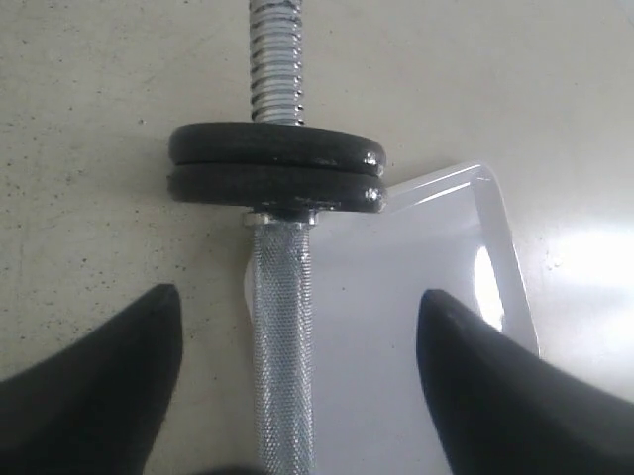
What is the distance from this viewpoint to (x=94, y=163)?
191mm

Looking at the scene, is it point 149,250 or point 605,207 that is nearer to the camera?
point 149,250

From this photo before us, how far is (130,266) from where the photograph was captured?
0.196 m

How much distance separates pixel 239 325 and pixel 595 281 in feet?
1.220

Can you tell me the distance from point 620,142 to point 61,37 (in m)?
0.561

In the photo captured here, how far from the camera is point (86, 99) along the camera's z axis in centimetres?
19.2

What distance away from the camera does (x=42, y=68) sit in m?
0.184

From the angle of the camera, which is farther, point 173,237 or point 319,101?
point 319,101

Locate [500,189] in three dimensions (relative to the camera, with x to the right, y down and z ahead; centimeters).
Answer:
(14.4, -2.0, 37.9)

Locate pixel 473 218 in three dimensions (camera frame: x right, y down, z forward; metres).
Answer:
(0.113, 0.002, 0.351)

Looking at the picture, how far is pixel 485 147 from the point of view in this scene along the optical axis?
0.374m

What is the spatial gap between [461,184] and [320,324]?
0.160 meters

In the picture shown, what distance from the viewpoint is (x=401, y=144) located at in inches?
12.29

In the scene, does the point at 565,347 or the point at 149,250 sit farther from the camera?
the point at 565,347

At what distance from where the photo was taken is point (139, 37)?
0.209m

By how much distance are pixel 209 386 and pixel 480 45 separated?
326 millimetres

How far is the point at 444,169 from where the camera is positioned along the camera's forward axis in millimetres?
337

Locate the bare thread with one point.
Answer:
[274,59]
